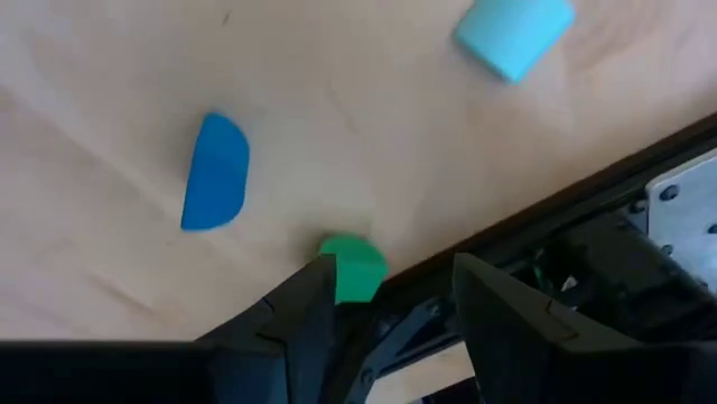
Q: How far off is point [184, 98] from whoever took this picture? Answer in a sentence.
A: The picture puts point [184, 98] at a depth of 5.5in.
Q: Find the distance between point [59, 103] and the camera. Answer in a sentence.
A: The distance from the camera to point [59, 103] is 5.2in.
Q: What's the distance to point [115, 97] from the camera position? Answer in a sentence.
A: The depth of point [115, 97] is 5.3in.
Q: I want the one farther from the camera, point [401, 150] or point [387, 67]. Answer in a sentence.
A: In this photo, of point [401, 150] and point [387, 67], the more distant one is point [401, 150].
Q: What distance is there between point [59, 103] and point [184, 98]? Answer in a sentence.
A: Between point [59, 103] and point [184, 98], the distance is 1.7in.
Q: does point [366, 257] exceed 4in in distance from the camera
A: yep
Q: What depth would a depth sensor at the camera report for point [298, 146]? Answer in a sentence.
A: Measured from the camera, point [298, 146] is 6.3in away.
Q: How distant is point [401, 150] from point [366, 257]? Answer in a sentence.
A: The actual distance between point [366, 257] and point [401, 150] is close to 2.4in.
